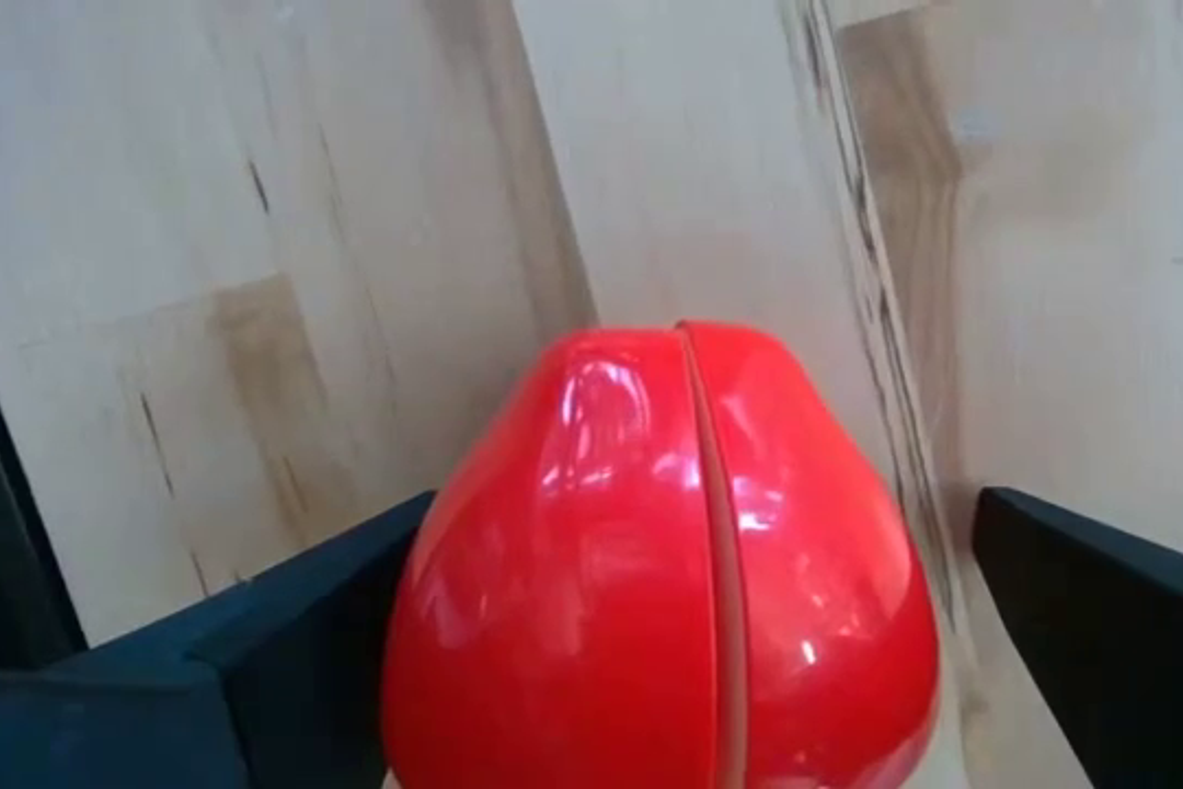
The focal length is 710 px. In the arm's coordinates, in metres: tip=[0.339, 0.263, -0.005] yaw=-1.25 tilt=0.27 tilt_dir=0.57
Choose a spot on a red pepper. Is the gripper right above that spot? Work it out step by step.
Red pepper: at (669, 573)
Where the gripper would land: (721, 517)
Offset right in the picture ≈ -0.005 m
Offset up in the picture ≈ 0.006 m, ignoring height (the point only appears below the landing spot because of the viewpoint)
Picture right, in the arm's axes = (cos(yaw), sin(yaw)) = (cos(-1.25), sin(-1.25)) = (0.315, -0.949)
Picture up, in the arm's axes = (-sin(yaw), cos(yaw)) = (0.949, 0.315)
Move = offset right · picture right + offset up · picture up = -0.005 · (0.315, -0.949) + 0.006 · (0.949, 0.315) = (0.004, 0.007) m
New position = tip + move = (0.339, 0.263) + (0.004, 0.007) = (0.343, 0.270) m
Length of the move = √(0.004² + 0.007²) = 0.008 m
Lined up (within 0.02 m)? 0.008 < 0.02, so yes
